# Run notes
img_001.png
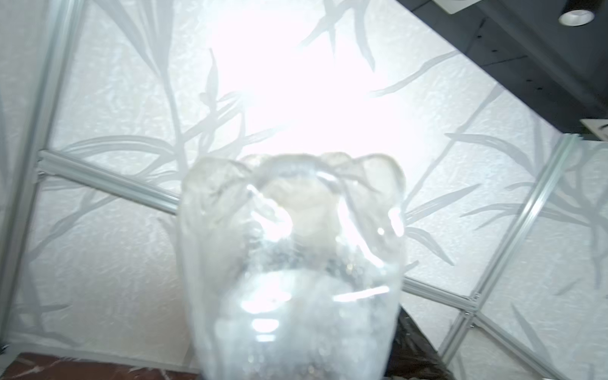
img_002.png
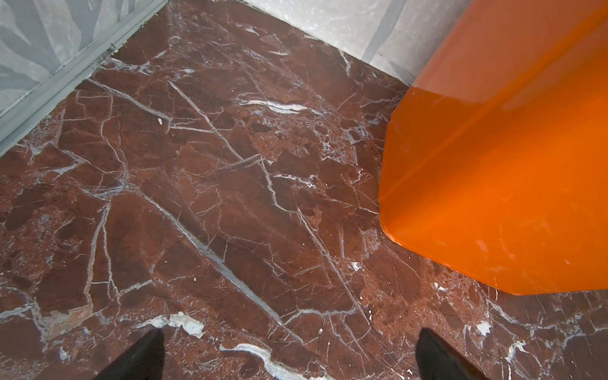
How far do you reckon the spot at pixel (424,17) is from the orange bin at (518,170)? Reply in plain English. The distance is about 36.3 cm.
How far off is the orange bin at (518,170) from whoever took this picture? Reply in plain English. Maybe 19.1 cm.
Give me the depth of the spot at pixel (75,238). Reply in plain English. Maybe 21.8 cm.
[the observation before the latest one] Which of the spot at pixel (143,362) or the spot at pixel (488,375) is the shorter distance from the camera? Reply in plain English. Looks like the spot at pixel (143,362).
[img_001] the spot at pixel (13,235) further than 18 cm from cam Yes.
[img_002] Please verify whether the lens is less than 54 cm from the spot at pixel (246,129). Yes.
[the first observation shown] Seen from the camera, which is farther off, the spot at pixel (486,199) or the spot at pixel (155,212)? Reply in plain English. The spot at pixel (486,199) lies farther out.
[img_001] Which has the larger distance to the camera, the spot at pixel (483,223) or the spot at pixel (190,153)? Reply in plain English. It's the spot at pixel (483,223).
